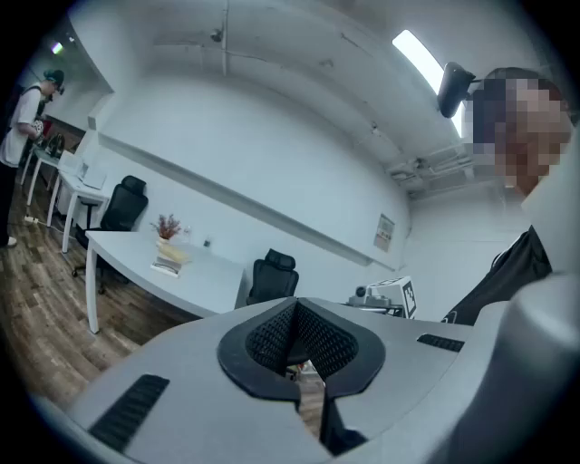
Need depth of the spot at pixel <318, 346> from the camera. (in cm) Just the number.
7
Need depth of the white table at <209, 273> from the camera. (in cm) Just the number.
89
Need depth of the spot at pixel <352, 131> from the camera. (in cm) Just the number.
173
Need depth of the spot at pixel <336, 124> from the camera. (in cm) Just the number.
173
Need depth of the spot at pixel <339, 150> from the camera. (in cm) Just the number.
175
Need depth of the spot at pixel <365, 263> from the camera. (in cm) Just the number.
204
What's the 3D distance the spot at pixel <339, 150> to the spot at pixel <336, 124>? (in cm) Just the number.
47
